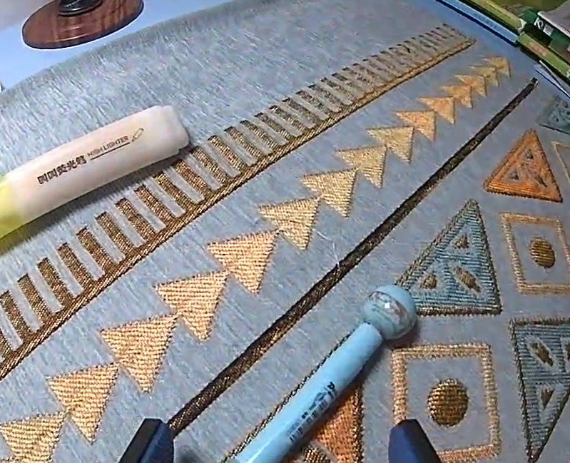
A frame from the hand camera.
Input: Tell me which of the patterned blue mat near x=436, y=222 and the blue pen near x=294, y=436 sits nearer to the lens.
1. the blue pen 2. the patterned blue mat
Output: 1
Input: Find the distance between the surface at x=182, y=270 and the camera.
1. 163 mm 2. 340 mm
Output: 1
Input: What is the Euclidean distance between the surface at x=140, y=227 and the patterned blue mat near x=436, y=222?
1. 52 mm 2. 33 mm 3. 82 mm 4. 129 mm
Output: 4
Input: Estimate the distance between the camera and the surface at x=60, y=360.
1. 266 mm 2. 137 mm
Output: 2
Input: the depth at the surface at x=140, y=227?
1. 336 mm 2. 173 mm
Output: 2
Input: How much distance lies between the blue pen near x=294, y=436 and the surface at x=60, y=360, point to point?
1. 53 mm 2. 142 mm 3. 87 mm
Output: 3
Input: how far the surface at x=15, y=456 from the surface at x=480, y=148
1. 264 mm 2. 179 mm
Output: 1
